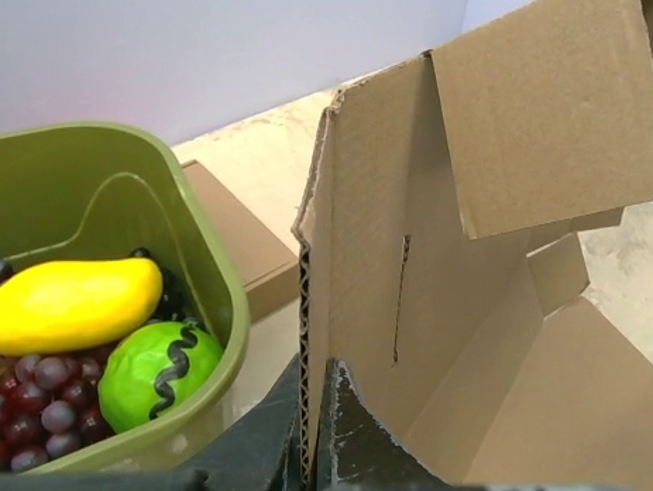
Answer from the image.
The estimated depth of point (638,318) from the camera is 21 in.
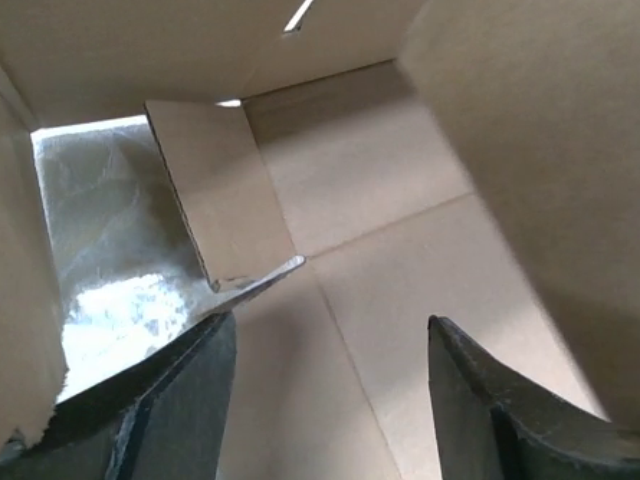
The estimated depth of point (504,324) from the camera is 9 in.
